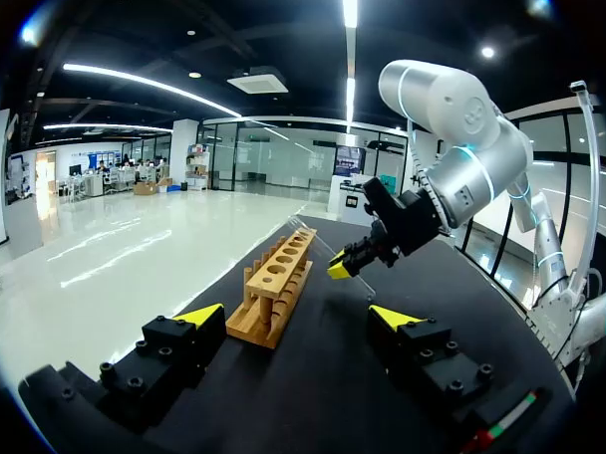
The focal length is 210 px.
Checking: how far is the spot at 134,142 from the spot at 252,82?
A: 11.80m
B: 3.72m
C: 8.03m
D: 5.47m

D

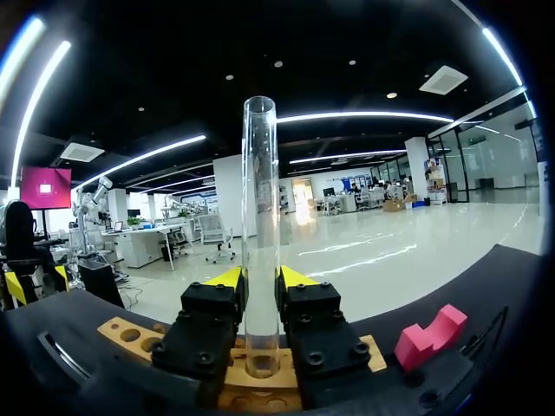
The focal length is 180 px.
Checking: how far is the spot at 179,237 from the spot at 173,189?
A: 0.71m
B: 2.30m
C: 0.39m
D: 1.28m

B

